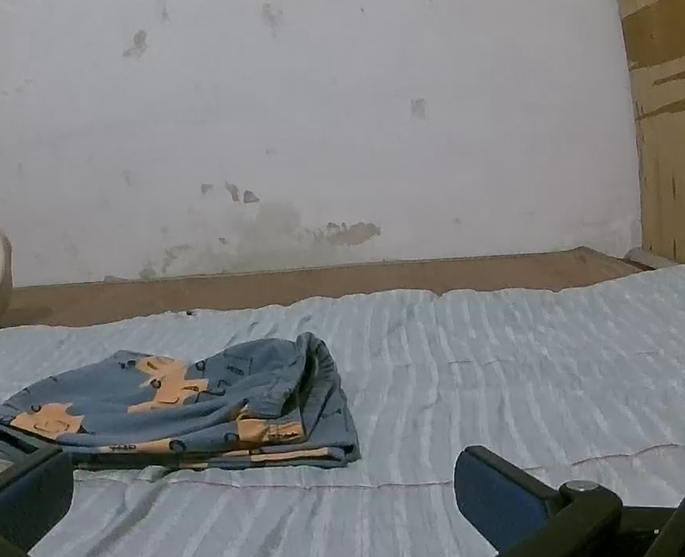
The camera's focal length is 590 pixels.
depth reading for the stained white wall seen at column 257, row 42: 1.54 metres.
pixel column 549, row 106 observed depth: 1.50 metres.
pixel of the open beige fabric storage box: No open beige fabric storage box visible.
